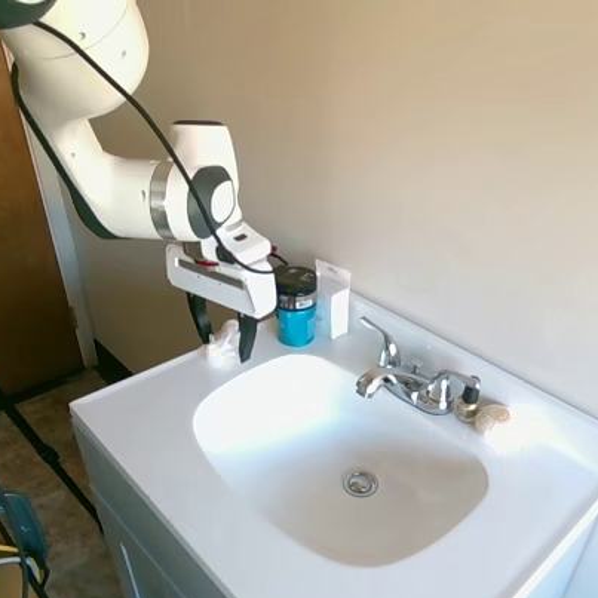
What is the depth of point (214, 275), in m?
0.841
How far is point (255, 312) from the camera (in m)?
0.813
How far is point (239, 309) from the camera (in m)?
0.836
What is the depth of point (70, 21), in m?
0.435
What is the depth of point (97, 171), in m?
0.668
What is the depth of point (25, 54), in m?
0.459
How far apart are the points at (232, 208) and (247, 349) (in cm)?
23.2
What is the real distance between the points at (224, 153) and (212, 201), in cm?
9.5
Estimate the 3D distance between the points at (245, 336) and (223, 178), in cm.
24.8
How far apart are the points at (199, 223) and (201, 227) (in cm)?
0.7
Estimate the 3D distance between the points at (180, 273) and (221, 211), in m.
0.208
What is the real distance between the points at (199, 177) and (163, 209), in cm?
5.5
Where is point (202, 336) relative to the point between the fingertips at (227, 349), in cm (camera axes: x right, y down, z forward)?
-4.2, -2.1, 0.7
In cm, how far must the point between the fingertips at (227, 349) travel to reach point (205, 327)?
5.0
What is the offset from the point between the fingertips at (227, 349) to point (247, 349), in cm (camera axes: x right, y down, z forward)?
3.7, 0.0, -4.2
